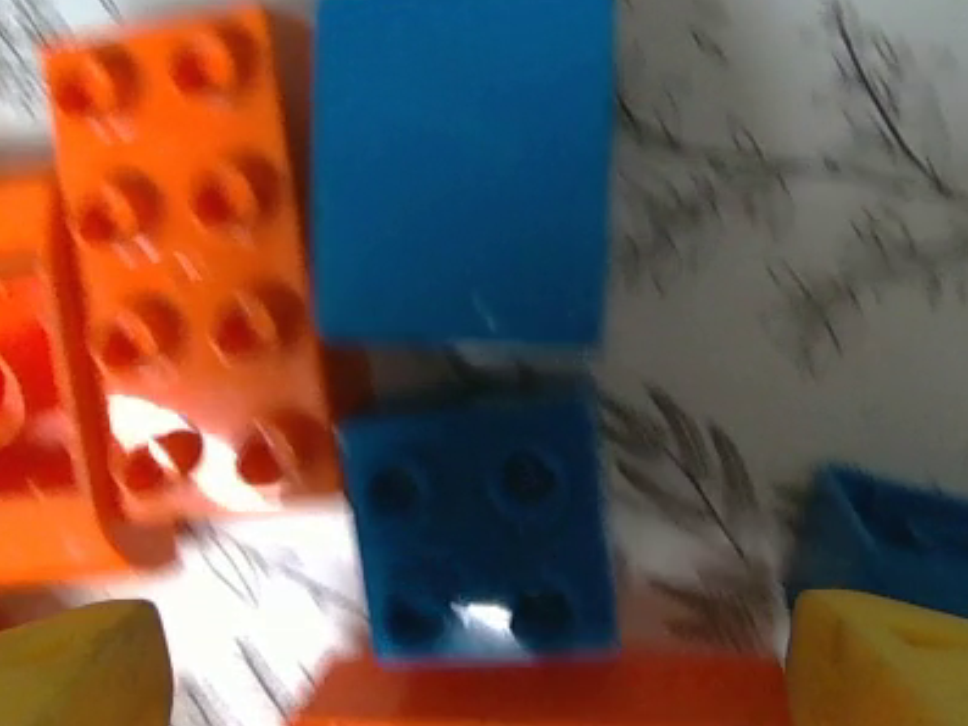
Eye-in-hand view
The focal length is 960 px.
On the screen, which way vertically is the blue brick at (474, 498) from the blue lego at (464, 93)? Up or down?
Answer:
down
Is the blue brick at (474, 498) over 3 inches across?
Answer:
nope
